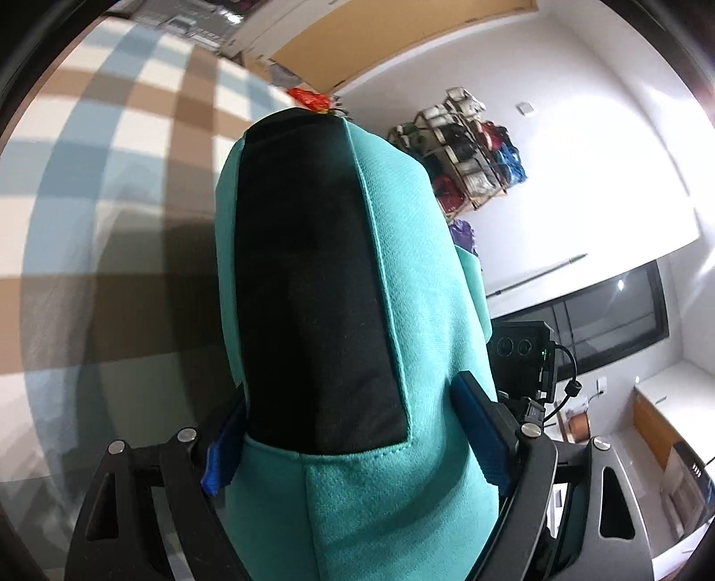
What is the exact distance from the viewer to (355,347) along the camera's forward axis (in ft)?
0.30

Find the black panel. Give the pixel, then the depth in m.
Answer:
[313,291], 0.091 m

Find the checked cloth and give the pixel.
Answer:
(112,179)

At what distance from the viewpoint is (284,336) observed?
89 mm

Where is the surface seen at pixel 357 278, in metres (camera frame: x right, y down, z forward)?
(-0.001, -0.010, 0.096)

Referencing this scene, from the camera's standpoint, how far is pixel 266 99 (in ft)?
1.01

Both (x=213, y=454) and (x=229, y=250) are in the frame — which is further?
(x=229, y=250)

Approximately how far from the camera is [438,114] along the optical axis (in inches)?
47.82

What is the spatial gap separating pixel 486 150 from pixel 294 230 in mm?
1472

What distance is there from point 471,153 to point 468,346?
4.774ft

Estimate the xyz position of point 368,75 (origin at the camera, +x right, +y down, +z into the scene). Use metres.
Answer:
(0.070, -1.713, 1.540)

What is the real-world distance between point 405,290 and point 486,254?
61.01 inches

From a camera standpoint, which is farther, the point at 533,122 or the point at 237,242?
the point at 533,122

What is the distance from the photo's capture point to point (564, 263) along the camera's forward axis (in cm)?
123.6

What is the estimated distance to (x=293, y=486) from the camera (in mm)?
78

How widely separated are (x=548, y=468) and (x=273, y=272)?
10.7 cm

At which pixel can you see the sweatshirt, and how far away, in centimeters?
(402,313), 10.0 centimeters

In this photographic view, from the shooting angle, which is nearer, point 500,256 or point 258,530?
point 258,530

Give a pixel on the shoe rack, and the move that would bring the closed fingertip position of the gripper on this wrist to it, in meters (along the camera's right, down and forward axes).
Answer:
(469, 166), offset (0.567, -0.756, 1.088)

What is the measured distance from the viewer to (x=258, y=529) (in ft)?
0.26

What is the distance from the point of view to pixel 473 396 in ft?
0.31
